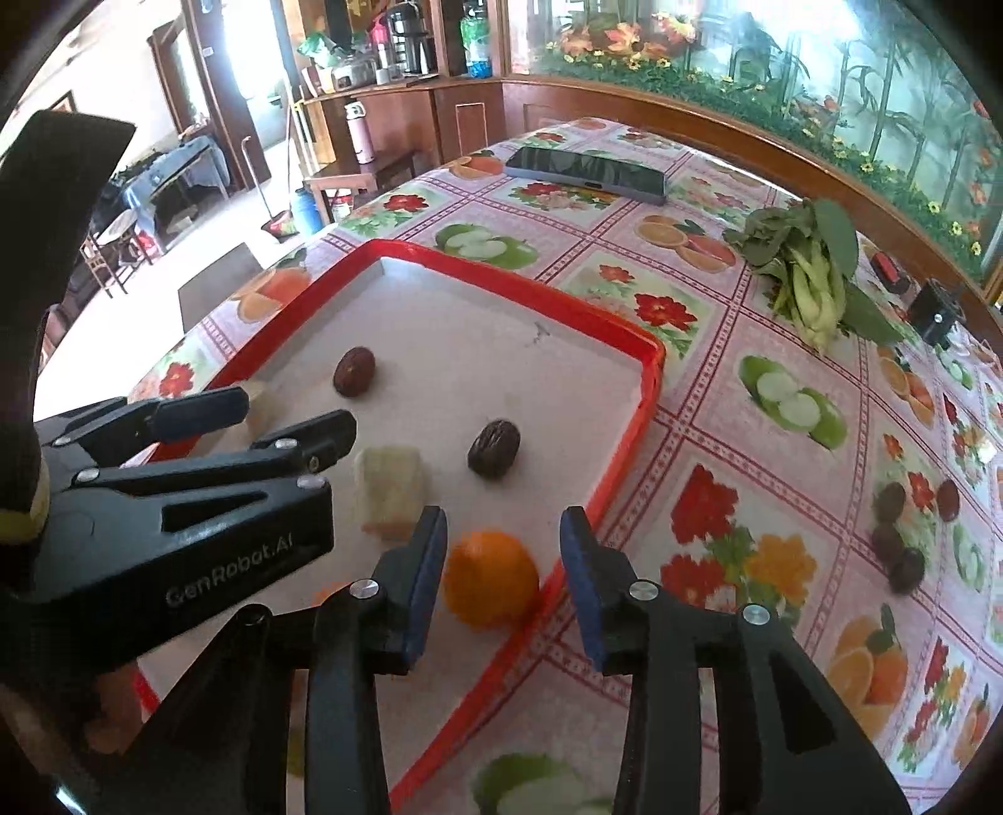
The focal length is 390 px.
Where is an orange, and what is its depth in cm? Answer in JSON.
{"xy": [493, 578], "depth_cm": 11.7}
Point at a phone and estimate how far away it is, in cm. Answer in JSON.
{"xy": [585, 168], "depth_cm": 32.7}
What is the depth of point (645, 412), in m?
0.15
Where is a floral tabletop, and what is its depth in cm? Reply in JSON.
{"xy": [720, 439], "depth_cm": 17.3}
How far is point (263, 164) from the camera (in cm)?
234.5
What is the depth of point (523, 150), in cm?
35.2
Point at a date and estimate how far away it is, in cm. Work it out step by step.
Position in the image: (494, 449)
Opposite edges: (479, 475), (512, 423)
Apparent span = sqrt((512 - 479)^2 + (475 - 423)^2) = 62 px
Actual span: about 2.6 cm
Distance = focal length * actual span / apparent span = 390 * 2.6 / 62 = 16.4 cm
